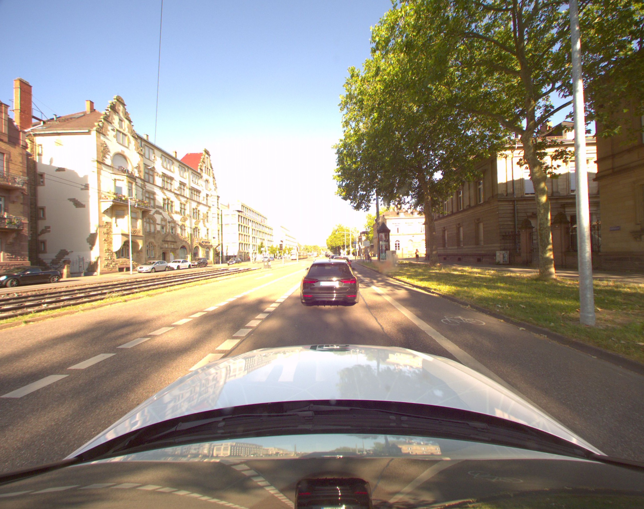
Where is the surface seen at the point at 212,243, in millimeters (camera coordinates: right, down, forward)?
(-25055, -2023, 52707)

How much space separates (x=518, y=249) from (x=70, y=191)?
4540 cm

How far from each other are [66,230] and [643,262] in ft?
152

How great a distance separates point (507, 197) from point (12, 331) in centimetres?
2643

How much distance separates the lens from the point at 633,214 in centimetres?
1102

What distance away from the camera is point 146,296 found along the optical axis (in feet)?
29.6

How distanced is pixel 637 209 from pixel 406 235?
2051 inches

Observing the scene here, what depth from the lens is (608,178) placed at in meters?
11.9

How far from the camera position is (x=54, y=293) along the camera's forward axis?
1207 cm

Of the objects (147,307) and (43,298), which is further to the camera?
(43,298)

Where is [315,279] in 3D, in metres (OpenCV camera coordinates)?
(-0.33, 0.74, 6.94)

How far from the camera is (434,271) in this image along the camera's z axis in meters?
16.3

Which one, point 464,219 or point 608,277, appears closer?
point 608,277

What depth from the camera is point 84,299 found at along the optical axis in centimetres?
1045

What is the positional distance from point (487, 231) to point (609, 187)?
9575mm

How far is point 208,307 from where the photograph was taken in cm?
726

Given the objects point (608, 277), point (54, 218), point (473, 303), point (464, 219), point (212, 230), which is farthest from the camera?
point (212, 230)

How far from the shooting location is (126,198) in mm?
29572

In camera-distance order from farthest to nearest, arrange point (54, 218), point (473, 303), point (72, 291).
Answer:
point (54, 218)
point (72, 291)
point (473, 303)

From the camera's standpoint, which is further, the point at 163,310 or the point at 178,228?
the point at 178,228

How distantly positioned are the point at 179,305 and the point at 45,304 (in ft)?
20.1

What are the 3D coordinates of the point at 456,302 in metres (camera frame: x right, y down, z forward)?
(4.05, 1.53, 7.49)

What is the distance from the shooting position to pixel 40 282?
1807 centimetres
